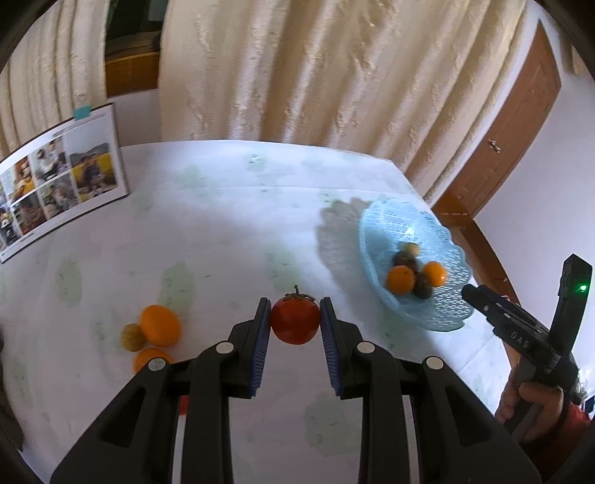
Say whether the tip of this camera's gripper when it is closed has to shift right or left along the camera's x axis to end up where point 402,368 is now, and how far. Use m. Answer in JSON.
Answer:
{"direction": "right", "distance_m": 0.039}

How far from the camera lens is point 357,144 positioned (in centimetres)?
78.9

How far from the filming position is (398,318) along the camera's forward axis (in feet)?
0.878

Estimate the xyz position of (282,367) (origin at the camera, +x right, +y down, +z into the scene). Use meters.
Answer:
(-0.011, 0.118, 0.201)

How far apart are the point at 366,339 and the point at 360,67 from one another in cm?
60.9

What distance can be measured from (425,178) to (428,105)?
0.352 m

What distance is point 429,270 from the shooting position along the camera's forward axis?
300mm

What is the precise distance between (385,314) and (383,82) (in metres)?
0.724

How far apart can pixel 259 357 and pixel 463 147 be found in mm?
1091

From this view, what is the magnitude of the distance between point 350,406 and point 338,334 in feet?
0.561

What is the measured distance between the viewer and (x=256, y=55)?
1.164ft

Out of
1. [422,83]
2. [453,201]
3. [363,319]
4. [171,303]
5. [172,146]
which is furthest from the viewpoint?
[453,201]

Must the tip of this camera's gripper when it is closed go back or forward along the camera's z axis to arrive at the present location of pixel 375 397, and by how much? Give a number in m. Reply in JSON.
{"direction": "back", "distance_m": 0.079}

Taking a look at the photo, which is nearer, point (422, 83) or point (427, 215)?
point (427, 215)

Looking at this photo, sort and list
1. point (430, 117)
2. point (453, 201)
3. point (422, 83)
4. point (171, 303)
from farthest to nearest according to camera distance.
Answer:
1. point (453, 201)
2. point (430, 117)
3. point (422, 83)
4. point (171, 303)

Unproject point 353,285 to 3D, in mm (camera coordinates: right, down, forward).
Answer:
(75, 51, 282)

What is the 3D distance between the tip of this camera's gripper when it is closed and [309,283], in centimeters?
13.9

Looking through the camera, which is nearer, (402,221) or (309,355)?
(309,355)

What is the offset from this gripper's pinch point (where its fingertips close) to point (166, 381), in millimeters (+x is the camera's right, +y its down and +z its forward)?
(-41, 9, -75)

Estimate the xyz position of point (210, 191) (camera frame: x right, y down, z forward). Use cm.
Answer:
(-12.3, -7.9, 31.3)

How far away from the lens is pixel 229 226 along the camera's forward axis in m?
0.286

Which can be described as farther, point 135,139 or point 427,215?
point 135,139

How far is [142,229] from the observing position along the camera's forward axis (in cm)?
24.7

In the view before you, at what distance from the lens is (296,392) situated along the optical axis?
18.8 centimetres

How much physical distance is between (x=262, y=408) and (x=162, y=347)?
0.364ft

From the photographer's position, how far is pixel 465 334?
0.910 ft

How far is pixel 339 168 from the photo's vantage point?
44.4cm
